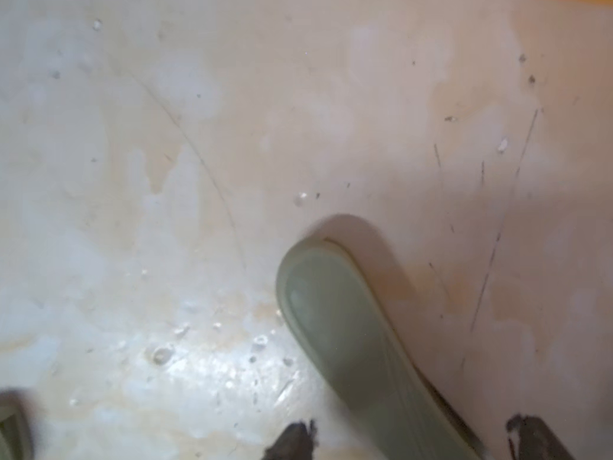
How far away from the viewer does point (356, 43) sit? Reply in plain English. Answer: Point (356, 43) sits about 10.2 cm away.
If I'm looking through this camera, how far away is point (202, 205)? Reply in plain English. Answer: Its depth is about 11.6 cm.
Checking: how far is point (434, 187) from point (164, 207)? Reply in plain English. Answer: They're about 7.2 cm apart.
Depth reading at point (164, 207)? Reply in plain English. Answer: 11.9 cm, roughly.
Let me know the depth of point (205, 225). Reply in plain English. Answer: It's 11.7 cm away.
What's the depth of point (434, 187) in this frame? Reply in plain English. Answer: Approximately 10.1 cm.
